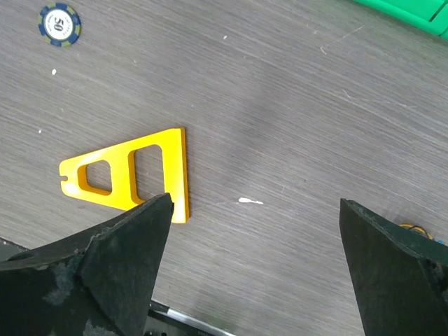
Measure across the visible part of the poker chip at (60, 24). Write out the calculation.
True size ≈ 4.1 cm
Edge pixels: (38, 24), (80, 24)
Size in pixels = 80 - 38 = 42 px
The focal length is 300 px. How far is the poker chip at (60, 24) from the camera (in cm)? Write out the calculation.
Distance = focal length · true size / size in pixels = 300 · 4.1 / 42 = 29.3 cm
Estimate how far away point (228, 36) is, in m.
0.292
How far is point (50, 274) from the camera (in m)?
0.065
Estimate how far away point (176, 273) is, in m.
0.333
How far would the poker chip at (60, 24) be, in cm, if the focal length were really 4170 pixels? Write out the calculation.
Distance = focal length · true size / size in pixels = 4170 · 4.1 / 42 = 407.1 cm
